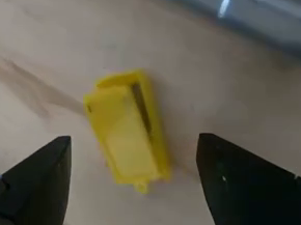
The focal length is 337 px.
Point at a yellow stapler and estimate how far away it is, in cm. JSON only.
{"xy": [129, 127], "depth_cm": 10.4}
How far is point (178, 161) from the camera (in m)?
0.118
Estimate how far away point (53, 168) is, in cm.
8.0
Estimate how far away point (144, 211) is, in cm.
12.4
